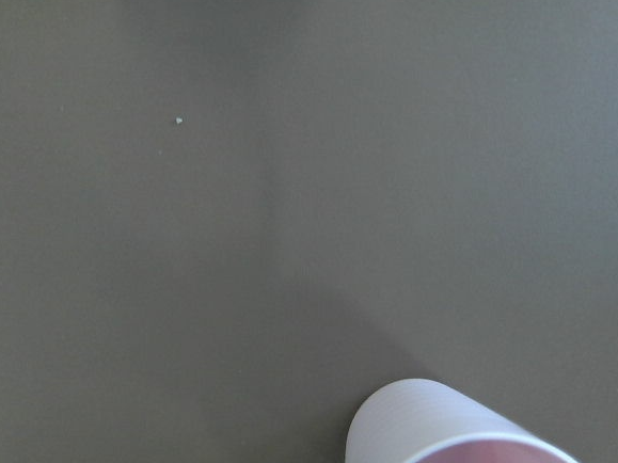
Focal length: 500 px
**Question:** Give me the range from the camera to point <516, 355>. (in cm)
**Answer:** Roughly 22.0 cm

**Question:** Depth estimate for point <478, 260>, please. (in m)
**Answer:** Roughly 0.218 m

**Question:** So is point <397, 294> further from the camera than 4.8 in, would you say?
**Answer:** Yes

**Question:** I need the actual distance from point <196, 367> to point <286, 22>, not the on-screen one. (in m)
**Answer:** Roughly 0.156 m

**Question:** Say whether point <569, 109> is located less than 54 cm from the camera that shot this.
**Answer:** Yes

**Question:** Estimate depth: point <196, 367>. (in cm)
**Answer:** Roughly 21.7 cm

